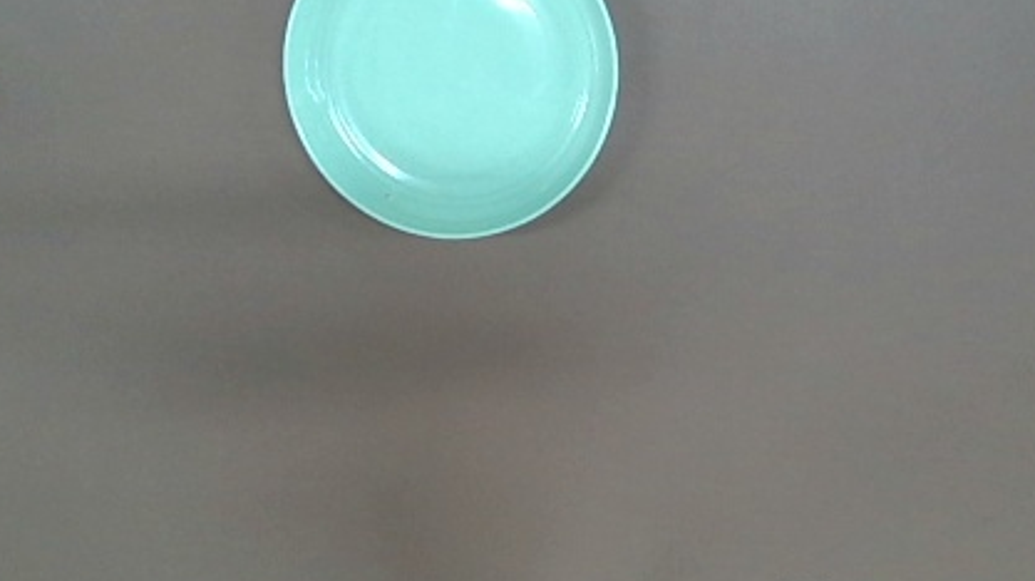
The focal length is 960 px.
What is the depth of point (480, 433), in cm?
64.3
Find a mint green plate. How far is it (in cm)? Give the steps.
Position in the image: (448, 31)
Edges: (286, 68), (616, 68)
Span in the image = 616 − 286 = 330 px
Actual span ≈ 19.6 cm
Depth = focal length × actual span / span in the image = 960 × 19.6 / 330 = 57.0 cm
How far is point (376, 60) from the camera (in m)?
0.585
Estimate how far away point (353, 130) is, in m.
0.593
